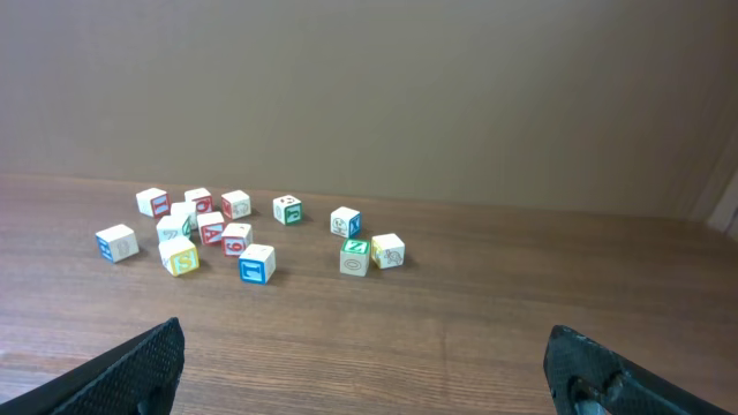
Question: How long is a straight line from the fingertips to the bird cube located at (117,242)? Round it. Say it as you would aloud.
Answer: forty-four centimetres

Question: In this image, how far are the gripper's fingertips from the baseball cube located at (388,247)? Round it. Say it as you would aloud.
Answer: thirty-five centimetres

